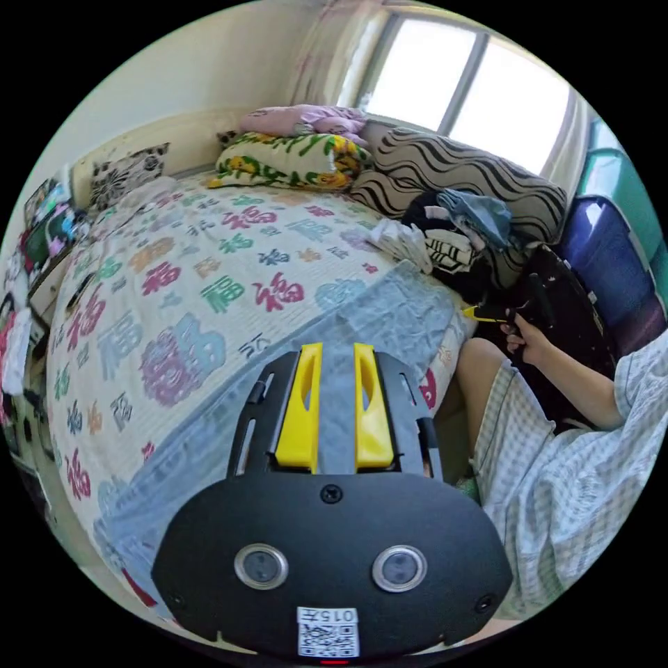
**Question:** Which object, the spot at pixel (481, 378) or the spot at pixel (353, 497), has more distance to the camera?
**Answer:** the spot at pixel (481, 378)

**Question:** depth of the spot at pixel (209, 403)
(in mm)
**Answer:** 325 millimetres

**Question:** Tell me if the spot at pixel (202, 241) is beyond 440 millimetres from the camera. True or false?
**Answer:** true

**Question:** Compare the spot at pixel (408, 318) with the spot at pixel (337, 342): which one is closer to the camera?
**Answer:** the spot at pixel (337, 342)

**Question:** Estimate the camera's range to the spot at pixel (459, 401). (in mm)
**Answer:** 541 millimetres

**Question:** The spot at pixel (202, 241) is how far from the spot at pixel (353, 497)? (in mm)
**Answer:** 840 millimetres

